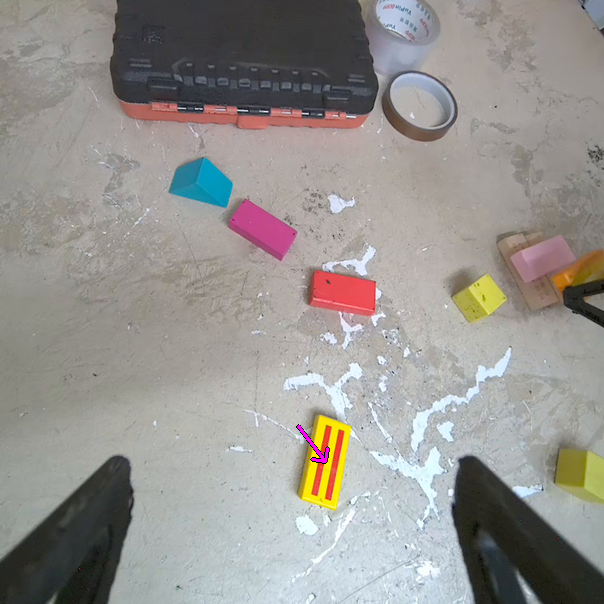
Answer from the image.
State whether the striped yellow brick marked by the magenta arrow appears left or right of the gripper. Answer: right
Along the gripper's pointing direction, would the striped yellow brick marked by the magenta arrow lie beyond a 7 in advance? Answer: nope
